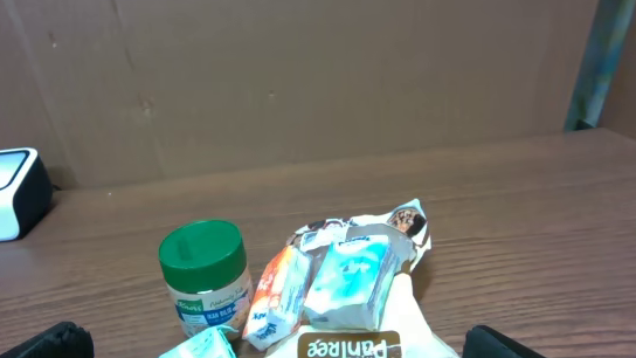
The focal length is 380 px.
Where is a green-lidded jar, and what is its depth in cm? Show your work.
Location: (201, 249)
Edges: (195, 223), (216, 324)
Span in pixels = √((216 - 195)² + (324 - 223)²) = 103 px
Physical span ≈ 8.2 cm
Depth = focal length × physical span / span in pixels = 380 × 8.2 / 103 = 30.3 cm
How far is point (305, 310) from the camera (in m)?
0.263
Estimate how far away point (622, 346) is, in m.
0.268
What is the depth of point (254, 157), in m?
0.621
